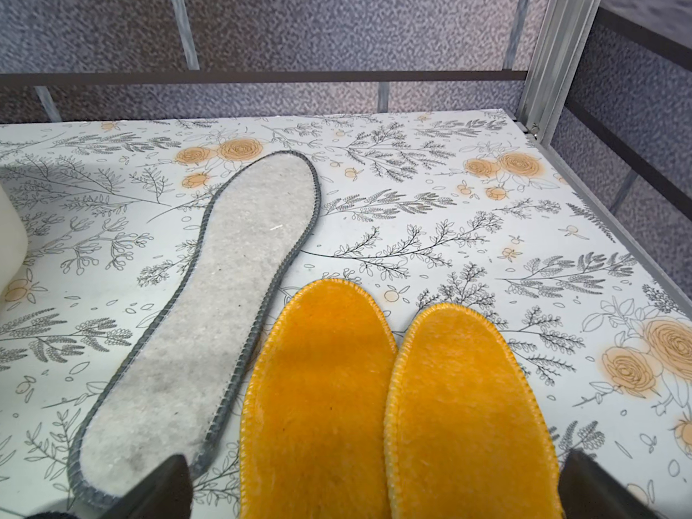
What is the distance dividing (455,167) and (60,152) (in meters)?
0.340

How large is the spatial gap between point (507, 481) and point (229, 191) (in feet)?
0.814

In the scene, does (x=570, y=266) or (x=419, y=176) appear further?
(x=419, y=176)

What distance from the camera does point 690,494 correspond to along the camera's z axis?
0.149 meters

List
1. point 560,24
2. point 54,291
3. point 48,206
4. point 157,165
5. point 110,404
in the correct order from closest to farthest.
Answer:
1. point 110,404
2. point 54,291
3. point 48,206
4. point 157,165
5. point 560,24

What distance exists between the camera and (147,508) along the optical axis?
82mm

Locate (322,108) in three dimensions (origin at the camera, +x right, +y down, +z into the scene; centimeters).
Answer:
(-2.3, -15.2, 40.6)

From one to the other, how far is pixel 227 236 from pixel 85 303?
8.5 centimetres

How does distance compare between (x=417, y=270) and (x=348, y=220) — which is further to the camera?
(x=348, y=220)

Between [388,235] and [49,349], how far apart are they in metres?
0.201

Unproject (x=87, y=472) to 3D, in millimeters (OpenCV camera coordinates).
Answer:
(-104, 80, 158)

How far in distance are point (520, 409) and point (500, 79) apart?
0.413 meters

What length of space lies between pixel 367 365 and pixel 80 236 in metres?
0.210

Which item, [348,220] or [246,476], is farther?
[348,220]

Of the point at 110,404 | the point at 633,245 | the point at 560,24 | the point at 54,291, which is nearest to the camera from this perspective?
the point at 110,404

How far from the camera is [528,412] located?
6.54 inches

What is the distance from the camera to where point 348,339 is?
0.643ft

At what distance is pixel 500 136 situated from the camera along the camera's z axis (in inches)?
14.41

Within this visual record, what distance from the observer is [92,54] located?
15.55 inches

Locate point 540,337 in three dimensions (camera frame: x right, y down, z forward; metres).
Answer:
(0.111, 0.042, 0.205)

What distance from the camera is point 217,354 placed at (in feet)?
0.643

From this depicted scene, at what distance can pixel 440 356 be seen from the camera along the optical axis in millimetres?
184

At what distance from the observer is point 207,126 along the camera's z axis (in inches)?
14.77
